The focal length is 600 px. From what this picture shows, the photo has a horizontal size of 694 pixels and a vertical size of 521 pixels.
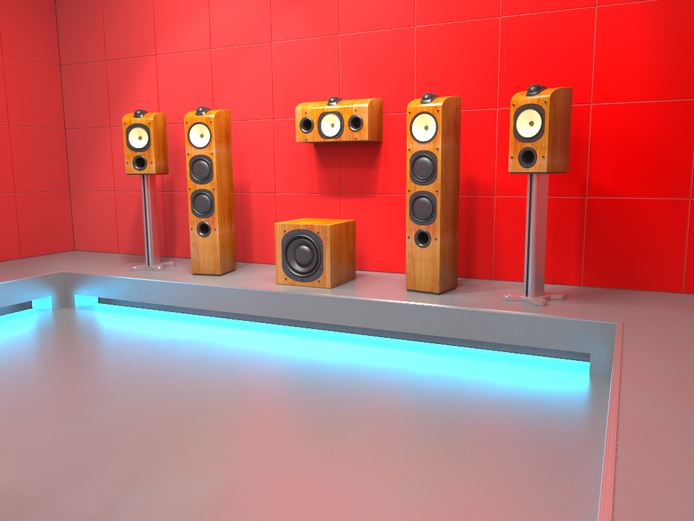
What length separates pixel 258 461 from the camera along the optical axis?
1.91 meters

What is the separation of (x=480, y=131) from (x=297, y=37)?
1.36 m

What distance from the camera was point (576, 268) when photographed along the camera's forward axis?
11.1ft

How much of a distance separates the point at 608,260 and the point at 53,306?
11.4 feet

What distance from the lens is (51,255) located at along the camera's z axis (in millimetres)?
4791

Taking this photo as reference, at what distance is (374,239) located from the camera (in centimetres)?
389

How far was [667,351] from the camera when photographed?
2.20m

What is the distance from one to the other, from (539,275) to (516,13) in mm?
1471

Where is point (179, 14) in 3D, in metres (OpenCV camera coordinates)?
(-1.20, -1.75, 4.28)

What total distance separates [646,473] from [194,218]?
3031 millimetres

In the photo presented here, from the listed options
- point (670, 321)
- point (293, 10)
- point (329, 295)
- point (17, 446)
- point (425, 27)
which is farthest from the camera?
point (293, 10)

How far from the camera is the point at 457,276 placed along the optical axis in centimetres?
335

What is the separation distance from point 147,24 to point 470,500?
13.3 feet

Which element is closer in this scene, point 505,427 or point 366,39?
point 505,427

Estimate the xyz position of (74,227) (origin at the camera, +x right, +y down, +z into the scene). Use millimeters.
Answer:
(-2278, -275, 5032)

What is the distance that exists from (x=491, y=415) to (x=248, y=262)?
8.17ft

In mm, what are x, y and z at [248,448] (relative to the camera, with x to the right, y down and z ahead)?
(-329, 626, 2008)

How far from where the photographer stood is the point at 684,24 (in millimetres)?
3006

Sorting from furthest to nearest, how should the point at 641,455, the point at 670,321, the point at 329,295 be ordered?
the point at 329,295 → the point at 670,321 → the point at 641,455

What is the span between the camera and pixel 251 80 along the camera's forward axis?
4.11 metres

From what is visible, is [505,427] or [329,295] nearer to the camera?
[505,427]

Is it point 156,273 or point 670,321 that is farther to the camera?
point 156,273

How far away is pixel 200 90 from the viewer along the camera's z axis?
4300mm
